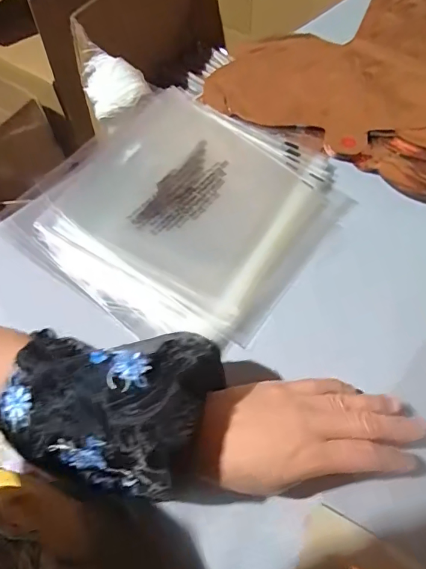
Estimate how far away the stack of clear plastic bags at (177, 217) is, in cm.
44.3
